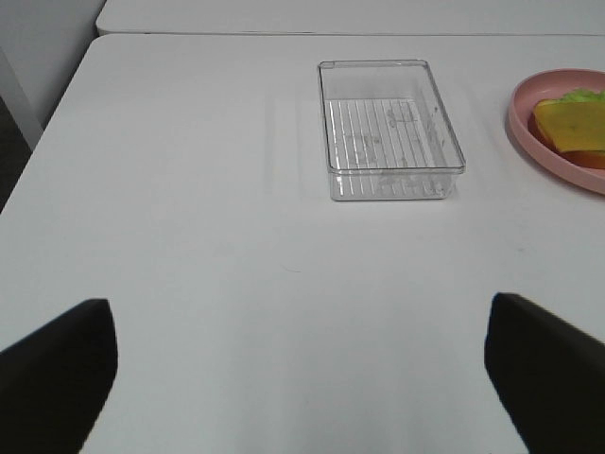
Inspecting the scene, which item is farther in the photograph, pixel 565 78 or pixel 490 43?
pixel 490 43

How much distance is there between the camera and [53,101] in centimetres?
60.1

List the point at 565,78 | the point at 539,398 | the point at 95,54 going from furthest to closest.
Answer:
the point at 95,54
the point at 565,78
the point at 539,398

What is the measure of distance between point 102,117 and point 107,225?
17.1 cm

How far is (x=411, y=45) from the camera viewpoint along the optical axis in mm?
679

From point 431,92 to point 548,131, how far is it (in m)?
0.133

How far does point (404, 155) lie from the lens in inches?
20.70

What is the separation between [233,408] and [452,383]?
0.540 feet

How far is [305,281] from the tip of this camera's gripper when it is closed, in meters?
0.294

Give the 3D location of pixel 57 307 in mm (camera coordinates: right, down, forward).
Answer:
(-202, 84, 391)

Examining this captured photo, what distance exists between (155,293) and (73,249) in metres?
0.096

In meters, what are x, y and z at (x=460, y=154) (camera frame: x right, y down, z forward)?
(0.156, -0.050, 0.456)

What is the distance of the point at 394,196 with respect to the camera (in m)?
0.477

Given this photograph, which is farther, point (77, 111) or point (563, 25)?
point (563, 25)

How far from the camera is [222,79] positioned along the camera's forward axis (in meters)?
0.615

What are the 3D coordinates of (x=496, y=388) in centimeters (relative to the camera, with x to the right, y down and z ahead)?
(4.9, 4.5, 11.7)

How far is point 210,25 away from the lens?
70.6 centimetres

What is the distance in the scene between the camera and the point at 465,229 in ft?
1.498

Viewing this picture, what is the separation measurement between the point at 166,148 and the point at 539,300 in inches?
15.84

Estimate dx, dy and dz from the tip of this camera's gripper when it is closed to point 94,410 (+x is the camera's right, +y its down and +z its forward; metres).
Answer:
(-0.048, 0.016, -0.012)

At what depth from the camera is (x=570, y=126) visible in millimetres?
512

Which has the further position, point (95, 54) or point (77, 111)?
point (95, 54)

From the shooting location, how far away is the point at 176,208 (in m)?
0.466

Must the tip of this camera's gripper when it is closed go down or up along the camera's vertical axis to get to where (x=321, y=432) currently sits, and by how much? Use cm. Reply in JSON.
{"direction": "down", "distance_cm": 12.7}

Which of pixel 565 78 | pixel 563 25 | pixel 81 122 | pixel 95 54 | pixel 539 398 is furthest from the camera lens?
pixel 563 25

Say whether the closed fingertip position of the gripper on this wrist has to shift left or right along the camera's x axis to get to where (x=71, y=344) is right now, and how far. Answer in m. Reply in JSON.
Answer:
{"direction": "left", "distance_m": 0.048}
